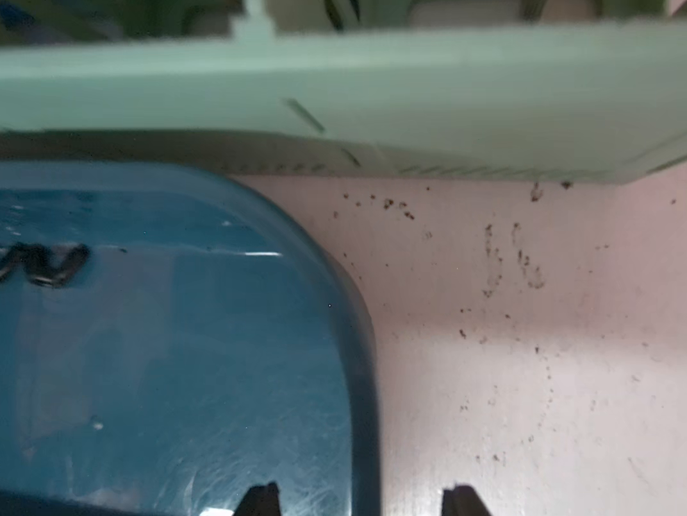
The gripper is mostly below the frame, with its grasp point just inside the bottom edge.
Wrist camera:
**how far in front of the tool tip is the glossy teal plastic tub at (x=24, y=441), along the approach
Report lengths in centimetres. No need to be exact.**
About 6 cm.

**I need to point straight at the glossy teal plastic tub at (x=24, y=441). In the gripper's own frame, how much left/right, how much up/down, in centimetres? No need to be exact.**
Left 14 cm, down 5 cm.

